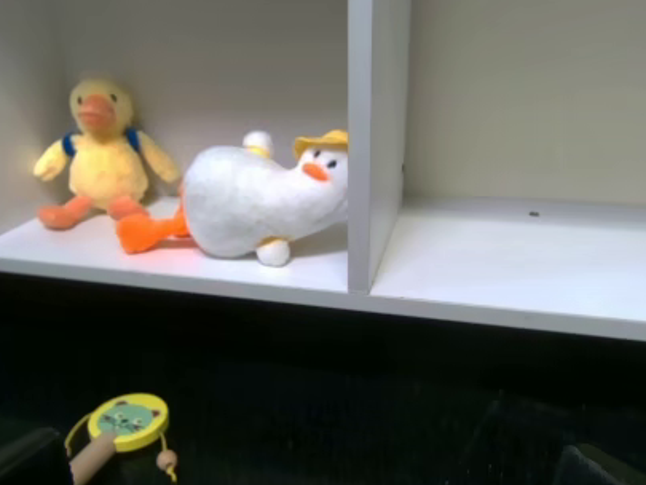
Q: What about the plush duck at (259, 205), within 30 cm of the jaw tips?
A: Yes.
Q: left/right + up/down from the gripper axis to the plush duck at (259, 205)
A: Left by 4.3 cm, then down by 4.2 cm.
